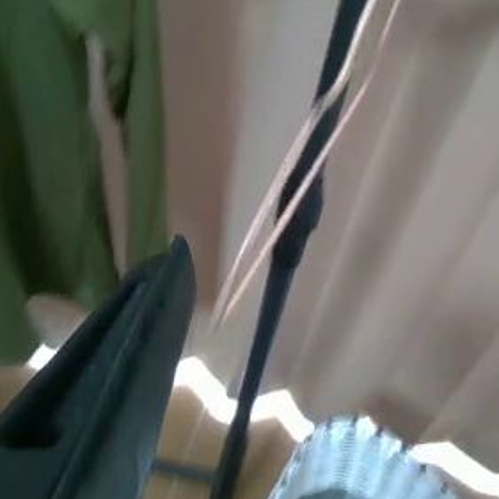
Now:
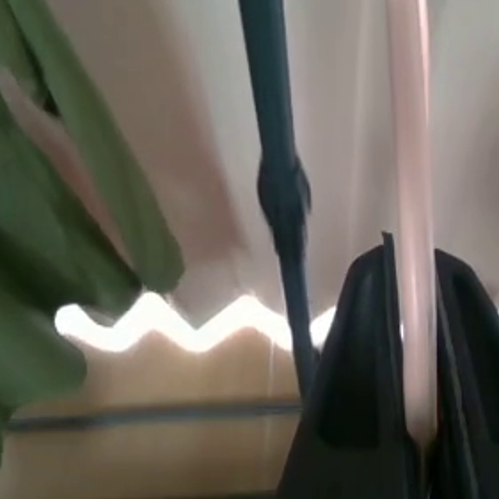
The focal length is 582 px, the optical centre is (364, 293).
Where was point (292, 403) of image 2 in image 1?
[201, 474]
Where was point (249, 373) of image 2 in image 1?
[169, 432]
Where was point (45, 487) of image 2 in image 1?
out of view
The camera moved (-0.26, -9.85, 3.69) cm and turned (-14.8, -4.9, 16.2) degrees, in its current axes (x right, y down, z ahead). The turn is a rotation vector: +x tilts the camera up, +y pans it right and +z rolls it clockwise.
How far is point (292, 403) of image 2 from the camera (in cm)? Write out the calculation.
In image 1: (201, 474)
Lens distortion: small
Corrected for the turn = (201, 474) rotated by (14.8, 4.9, -16.2) degrees = (293, 347)
Shift in y = 347 - 403 = -56 px
Pixels from centre = 347 - 293 = 54 px
Depth = (focal length * move down - pixels from centre * move ahead) / shift = (582 * (-9.85) - 54 * 3.69) / (-56) = (-5732.7 - 199.26) / (-56) = -5931.96 / (-56) = 105.9 cm
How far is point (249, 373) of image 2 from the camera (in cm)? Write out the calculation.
In image 1: (169, 432)
Lens distortion: small
Corrected for the turn = (169, 432) rotated by (14.8, 4.9, -16.2) degrees = (252, 319)
Shift in y = 319 - 373 = -54 px
Pixels from centre = 319 - 293 = 26 px
Depth = (focal length * move down - pixels from centre * move ahead) / shift = (582 * (-9.85) - 26 * 3.69) / (-54) = (-5732.7 - 95.94) / (-54) = -5828.64 / (-54) = 107.9 cm
